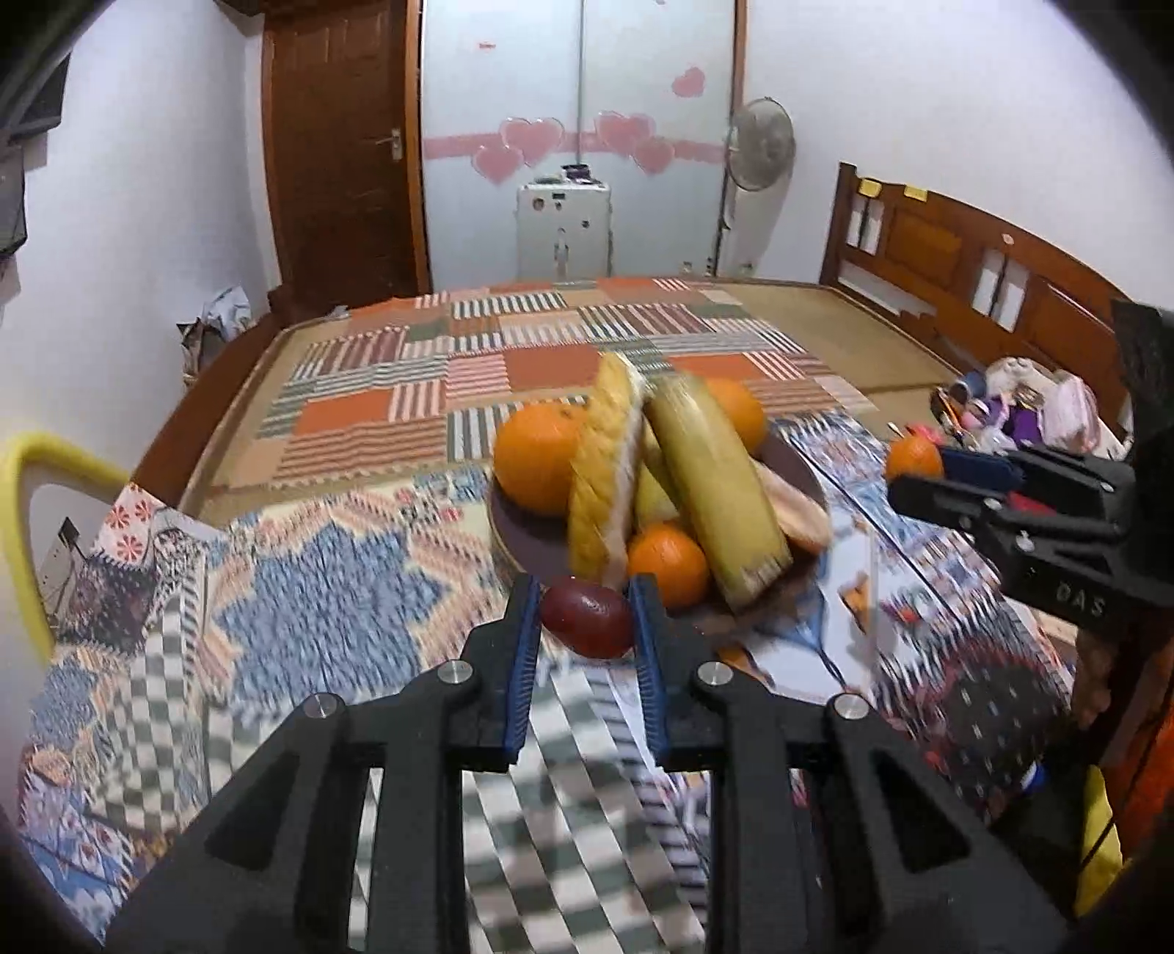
Operator: How much is the width of the leaning banana? Use cm. No need to be exact.
Robot: 4 centimetres
Operator: Ranking the dark red fruit and the leaning banana by distance from the camera, which comes out farther?
Robot: the leaning banana
Operator: What is the true 3D distance from the leaning banana at pixel (715, 487) to the heaped plate at pixel (513, 529)? Use cm. No need to be exact.
Robot: 11 centimetres
